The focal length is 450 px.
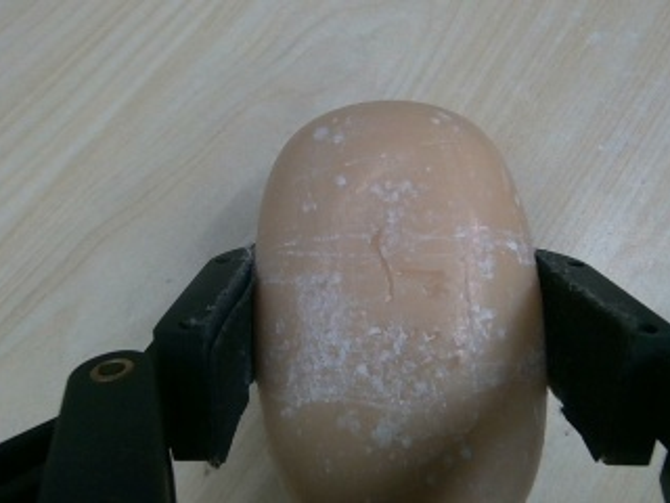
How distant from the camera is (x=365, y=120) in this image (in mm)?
86

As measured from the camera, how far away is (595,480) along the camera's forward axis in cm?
12.5

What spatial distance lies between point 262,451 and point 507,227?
0.300 feet

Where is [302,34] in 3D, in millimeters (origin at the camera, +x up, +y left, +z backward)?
(74, 11, -155)

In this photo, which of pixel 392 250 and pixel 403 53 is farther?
pixel 403 53

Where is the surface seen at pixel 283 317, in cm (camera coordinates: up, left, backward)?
(-1.1, 0.9, -7.8)

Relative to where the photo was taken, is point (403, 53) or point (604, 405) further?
point (403, 53)

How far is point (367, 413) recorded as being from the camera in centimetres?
7.1

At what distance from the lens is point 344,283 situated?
76 millimetres

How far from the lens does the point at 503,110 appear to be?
0.149m

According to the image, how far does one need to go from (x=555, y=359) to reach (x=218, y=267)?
0.066 m

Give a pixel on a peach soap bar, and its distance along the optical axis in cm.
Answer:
(396, 304), 7.4 cm

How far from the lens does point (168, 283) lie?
0.138m

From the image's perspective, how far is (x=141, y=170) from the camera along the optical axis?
0.476 feet

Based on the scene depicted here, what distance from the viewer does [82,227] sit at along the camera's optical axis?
0.464ft

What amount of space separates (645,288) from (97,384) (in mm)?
149

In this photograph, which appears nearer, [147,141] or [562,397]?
[562,397]

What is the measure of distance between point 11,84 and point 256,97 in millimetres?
80
